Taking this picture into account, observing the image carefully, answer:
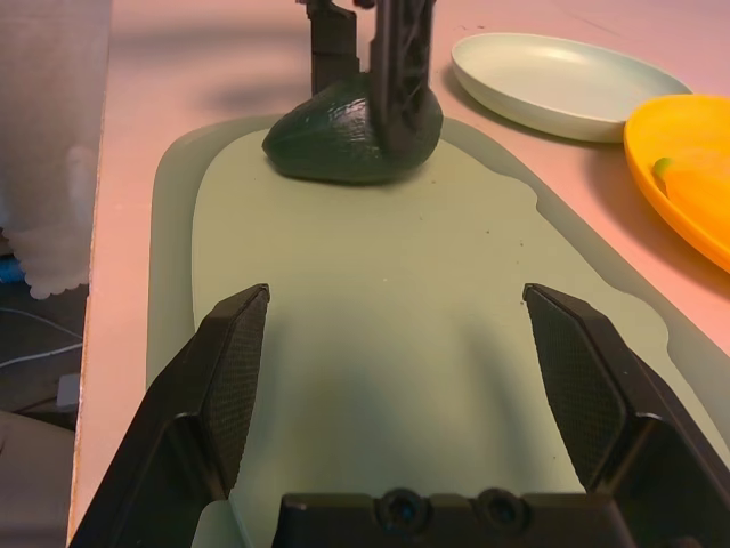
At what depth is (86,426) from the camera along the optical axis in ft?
0.45

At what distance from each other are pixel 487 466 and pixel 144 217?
7.09 inches

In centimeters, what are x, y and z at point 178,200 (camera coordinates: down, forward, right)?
(-3.6, 21.9, -8.8)

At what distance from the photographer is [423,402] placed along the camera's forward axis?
155 millimetres

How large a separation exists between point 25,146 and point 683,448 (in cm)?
109.6

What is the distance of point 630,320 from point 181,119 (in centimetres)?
26.9

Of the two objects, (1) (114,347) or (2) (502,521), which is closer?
(2) (502,521)

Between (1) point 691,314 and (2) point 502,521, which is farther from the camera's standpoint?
(1) point 691,314

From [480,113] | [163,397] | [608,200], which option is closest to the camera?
[163,397]

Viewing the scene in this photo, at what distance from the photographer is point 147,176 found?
0.764 ft

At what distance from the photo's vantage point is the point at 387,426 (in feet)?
0.48

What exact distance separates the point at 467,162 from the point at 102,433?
0.753 ft

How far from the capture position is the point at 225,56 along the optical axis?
14.19 inches

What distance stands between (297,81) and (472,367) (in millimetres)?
262

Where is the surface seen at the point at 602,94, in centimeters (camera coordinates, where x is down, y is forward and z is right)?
(-15.2, 37.7, 20.6)

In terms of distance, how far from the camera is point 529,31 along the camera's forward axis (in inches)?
20.50

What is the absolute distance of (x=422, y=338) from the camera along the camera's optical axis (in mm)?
175

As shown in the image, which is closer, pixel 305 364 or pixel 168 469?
pixel 168 469

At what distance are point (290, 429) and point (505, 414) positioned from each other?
0.07 m

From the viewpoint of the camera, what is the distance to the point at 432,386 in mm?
160

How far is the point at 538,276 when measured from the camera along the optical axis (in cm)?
20.5

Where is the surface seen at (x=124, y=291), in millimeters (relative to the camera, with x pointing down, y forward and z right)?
(7, 178, -93)

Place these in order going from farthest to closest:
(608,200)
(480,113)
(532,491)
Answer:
(480,113) → (608,200) → (532,491)
